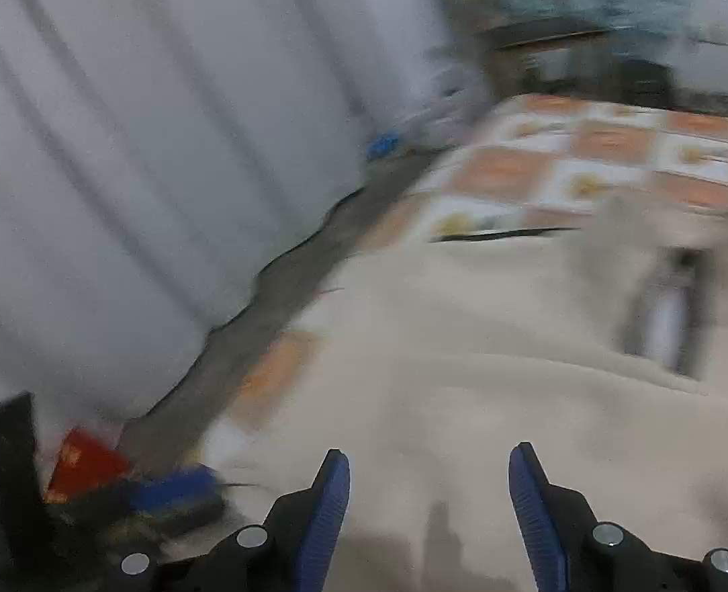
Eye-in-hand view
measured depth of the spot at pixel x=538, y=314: 27.1 cm
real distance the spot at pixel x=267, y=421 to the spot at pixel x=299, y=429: 3.7 cm
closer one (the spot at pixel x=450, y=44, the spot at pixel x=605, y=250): The spot at pixel x=605, y=250
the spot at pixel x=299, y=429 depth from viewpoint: 29.1 cm
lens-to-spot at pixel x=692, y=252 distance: 20.7 cm
